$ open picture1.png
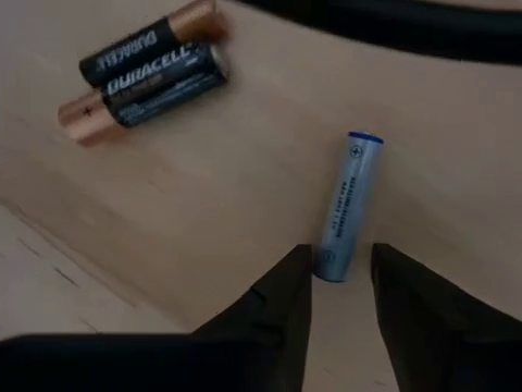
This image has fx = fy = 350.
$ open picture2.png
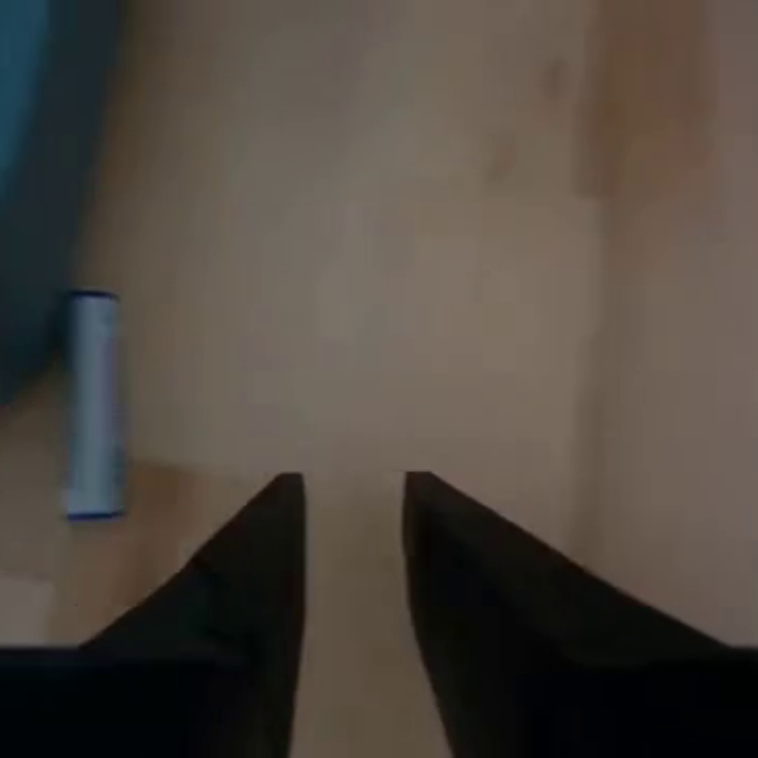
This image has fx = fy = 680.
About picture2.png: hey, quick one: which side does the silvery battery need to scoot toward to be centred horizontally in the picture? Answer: Right.
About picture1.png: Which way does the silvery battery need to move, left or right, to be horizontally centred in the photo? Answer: Left.
